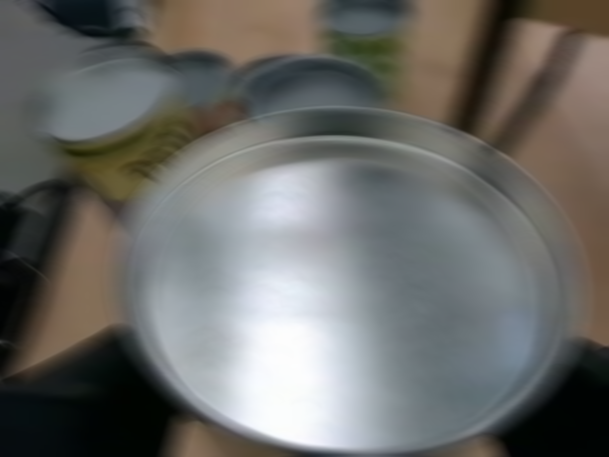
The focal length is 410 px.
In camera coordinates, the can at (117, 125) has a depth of 177mm.
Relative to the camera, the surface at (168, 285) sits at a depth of 79mm.
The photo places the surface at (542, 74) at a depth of 326mm.
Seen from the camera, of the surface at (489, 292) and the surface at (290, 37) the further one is the surface at (290, 37).
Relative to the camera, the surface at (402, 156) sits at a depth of 113mm.
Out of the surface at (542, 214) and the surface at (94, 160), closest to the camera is the surface at (542, 214).
